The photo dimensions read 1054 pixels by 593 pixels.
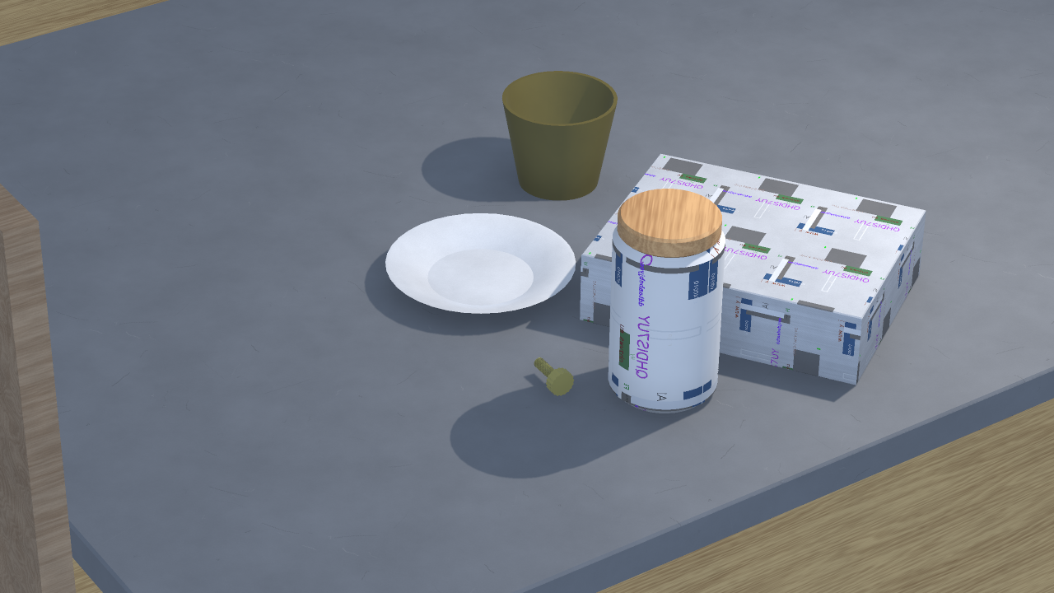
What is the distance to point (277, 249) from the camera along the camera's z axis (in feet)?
6.95

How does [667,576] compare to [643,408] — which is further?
[667,576]

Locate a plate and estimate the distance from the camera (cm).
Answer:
[480, 263], 209.6 cm

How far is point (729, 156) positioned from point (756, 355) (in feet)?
0.99

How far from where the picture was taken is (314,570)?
1782mm

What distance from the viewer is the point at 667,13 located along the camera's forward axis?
8.095 ft

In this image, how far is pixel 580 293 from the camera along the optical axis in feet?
6.64

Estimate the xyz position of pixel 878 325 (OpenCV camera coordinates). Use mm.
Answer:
(256, 21, 1994)

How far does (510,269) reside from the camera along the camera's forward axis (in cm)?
208.9

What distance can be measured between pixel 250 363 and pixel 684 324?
1.066 ft

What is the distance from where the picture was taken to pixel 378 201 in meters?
2.18

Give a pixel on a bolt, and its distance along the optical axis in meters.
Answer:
[555,377], 1.943 meters

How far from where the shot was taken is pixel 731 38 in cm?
242.7

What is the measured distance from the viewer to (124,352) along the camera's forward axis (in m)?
2.00

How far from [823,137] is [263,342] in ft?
1.78

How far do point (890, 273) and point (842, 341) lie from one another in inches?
2.96

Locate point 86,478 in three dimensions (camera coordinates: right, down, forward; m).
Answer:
(-0.301, 0.124, 1.864)

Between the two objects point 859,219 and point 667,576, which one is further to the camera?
point 667,576

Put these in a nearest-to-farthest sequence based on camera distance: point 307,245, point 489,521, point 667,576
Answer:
1. point 489,521
2. point 307,245
3. point 667,576
